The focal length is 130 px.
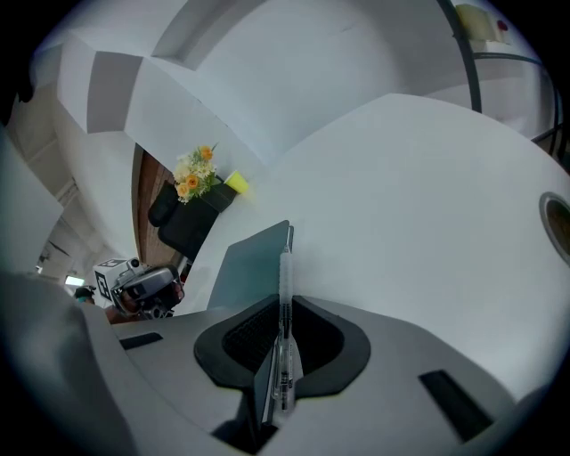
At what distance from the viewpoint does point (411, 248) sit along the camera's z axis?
0.078 metres

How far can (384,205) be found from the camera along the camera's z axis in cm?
11.2

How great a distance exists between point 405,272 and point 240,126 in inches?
22.99

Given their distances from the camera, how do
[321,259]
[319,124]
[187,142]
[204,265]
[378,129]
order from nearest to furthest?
[321,259] → [378,129] → [204,265] → [319,124] → [187,142]

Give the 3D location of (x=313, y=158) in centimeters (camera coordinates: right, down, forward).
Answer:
(6.0, -15.5, 27.4)

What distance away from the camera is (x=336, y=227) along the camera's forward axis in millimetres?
136

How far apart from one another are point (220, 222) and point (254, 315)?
47.4cm

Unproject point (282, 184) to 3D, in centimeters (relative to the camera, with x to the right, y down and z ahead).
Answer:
(-0.9, -9.8, 29.3)

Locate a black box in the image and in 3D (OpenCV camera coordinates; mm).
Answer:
[192,226], at (-655, -11, 825)

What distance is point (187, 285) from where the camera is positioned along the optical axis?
1.173 feet

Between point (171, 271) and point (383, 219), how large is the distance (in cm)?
28.2

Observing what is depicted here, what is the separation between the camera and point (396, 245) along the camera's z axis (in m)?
0.087

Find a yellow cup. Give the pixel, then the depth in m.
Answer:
[236, 183], 0.471 m

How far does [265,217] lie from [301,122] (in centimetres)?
38.0

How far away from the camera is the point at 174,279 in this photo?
0.166 metres

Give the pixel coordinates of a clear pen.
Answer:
[286,303]

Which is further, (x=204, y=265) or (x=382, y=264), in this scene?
(x=204, y=265)

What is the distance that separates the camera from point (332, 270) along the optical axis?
0.113 meters

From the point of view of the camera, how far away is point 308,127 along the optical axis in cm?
39.8

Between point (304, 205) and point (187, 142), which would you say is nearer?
point (304, 205)
